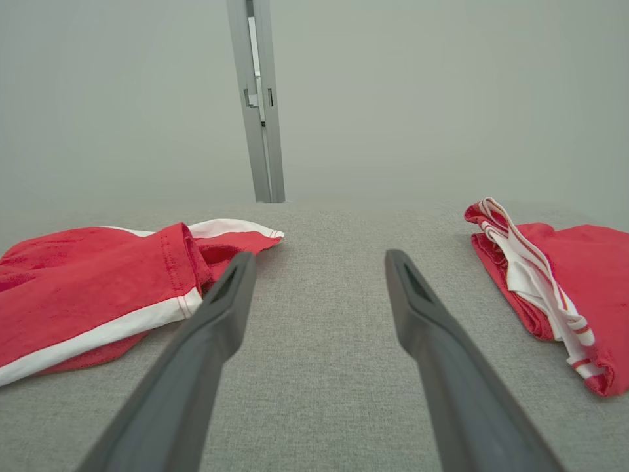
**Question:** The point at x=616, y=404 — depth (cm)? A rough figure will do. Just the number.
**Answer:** 21

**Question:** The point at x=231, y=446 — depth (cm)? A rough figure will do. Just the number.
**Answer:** 19

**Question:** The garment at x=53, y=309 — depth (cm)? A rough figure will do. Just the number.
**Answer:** 24

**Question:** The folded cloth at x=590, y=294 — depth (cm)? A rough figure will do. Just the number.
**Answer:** 26

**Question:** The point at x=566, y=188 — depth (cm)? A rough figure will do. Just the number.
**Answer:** 77

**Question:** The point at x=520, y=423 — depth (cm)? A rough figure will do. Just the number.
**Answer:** 6

